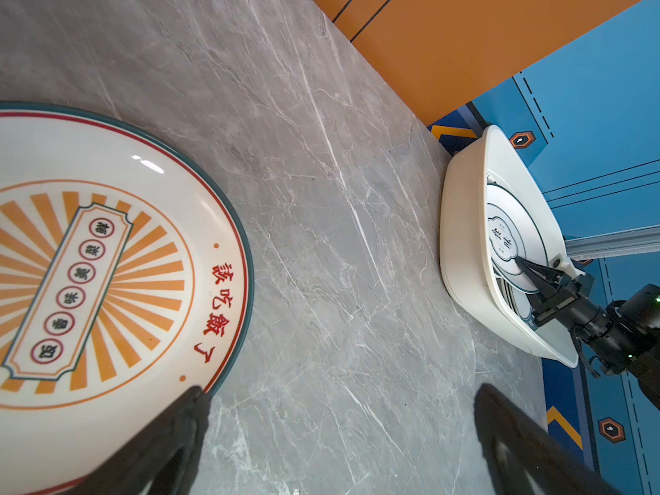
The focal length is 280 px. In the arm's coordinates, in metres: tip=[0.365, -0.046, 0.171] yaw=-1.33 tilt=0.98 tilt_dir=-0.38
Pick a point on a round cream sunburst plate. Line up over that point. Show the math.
Round cream sunburst plate: at (105, 263)
Where the gripper would land: (206, 364)
Offset right in the image ≈ -0.066 m
Offset up in the image ≈ 0.062 m
Image right, in the arm's axes = (cos(yaw), sin(yaw)) = (cos(-1.33), sin(-1.33)) = (0.238, -0.971)
Image up, in the arm's axes = (-sin(yaw), cos(yaw)) = (0.971, 0.238)
Move = offset right × image right + offset up × image up = -0.066 × (0.238, -0.971) + 0.062 × (0.971, 0.238) = (0.044, 0.079) m
New position = tip + move = (0.365, -0.046) + (0.044, 0.079) = (0.409, 0.033) m
Distance to move = √(0.044² + 0.079²) = 0.090 m
Lined up before moving (within 0.02 m)? 0.090 ≥ 0.02, so no
